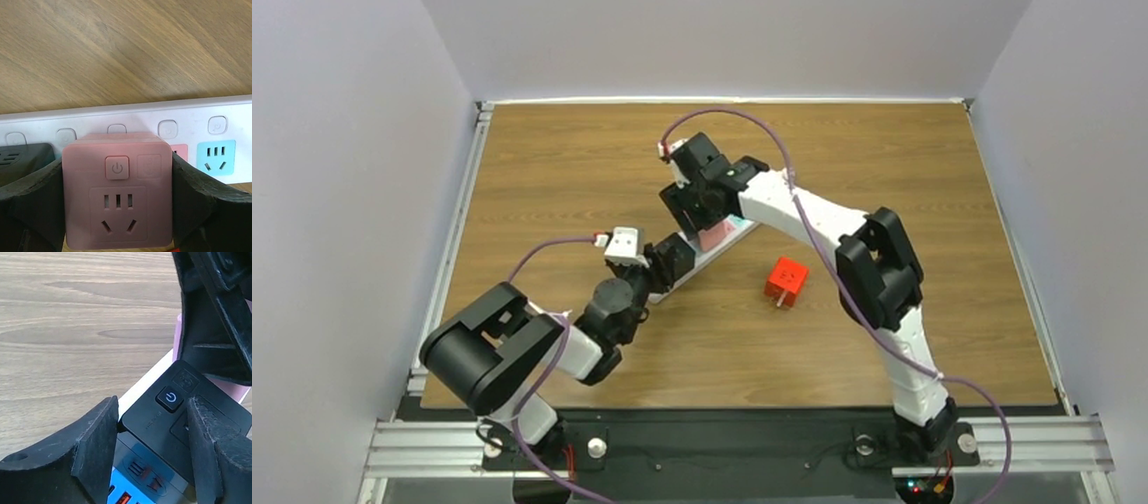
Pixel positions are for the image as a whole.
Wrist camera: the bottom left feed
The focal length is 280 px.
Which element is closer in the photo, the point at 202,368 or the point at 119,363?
the point at 202,368

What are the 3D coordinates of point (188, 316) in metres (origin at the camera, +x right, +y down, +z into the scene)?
(0.037, -0.036, 0.162)

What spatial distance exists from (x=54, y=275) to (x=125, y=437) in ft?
0.81

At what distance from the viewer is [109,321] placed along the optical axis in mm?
301

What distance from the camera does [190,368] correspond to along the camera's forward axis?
0.539 feet

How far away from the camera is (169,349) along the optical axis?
0.961ft

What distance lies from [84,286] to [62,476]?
11.27 inches

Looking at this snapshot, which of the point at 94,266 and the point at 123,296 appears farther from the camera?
the point at 94,266

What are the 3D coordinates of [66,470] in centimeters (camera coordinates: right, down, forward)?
(-1.5, 2.3, 7.4)

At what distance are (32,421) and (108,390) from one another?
0.07 meters

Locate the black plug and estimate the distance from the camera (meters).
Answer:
[166,408], 0.149 meters

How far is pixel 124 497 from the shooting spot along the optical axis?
17.3 cm

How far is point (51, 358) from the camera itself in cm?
26.4

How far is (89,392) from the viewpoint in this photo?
0.821ft

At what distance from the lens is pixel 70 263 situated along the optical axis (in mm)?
345

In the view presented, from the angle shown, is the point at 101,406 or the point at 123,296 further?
the point at 123,296

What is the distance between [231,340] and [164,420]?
5.3 centimetres

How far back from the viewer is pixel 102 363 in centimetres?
26.9
